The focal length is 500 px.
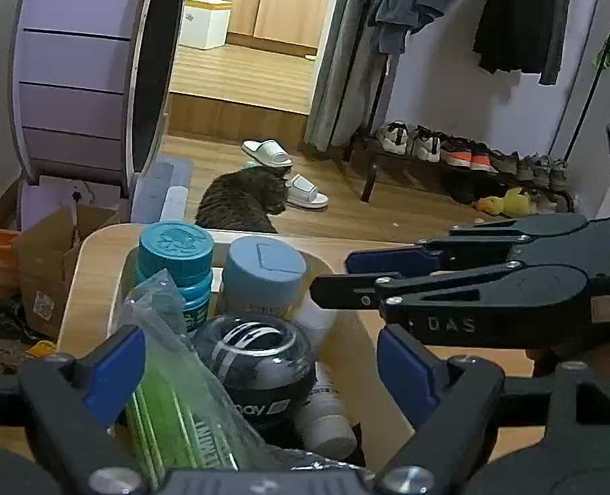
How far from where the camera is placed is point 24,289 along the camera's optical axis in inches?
33.58

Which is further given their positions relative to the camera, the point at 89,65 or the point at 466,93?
the point at 466,93

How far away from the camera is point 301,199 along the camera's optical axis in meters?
1.710

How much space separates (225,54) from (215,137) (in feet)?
3.572

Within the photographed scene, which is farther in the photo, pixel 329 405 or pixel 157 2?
pixel 157 2

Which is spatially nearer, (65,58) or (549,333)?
(549,333)

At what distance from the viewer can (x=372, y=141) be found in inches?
77.33

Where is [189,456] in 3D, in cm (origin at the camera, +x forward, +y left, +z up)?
(20.9, 5.0, -9.5)

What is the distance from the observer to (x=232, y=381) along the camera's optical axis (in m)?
0.243

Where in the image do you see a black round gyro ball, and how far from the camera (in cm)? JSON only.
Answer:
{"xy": [256, 369], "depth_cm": 24.9}

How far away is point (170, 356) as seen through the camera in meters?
0.192

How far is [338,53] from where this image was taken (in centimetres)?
190.9

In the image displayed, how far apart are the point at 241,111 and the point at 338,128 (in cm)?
42.8

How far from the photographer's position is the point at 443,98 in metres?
2.096

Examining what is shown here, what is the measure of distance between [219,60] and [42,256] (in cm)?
222.5

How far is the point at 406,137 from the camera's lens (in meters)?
1.913

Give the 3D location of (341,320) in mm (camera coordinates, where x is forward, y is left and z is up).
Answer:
(308, -23, -45)
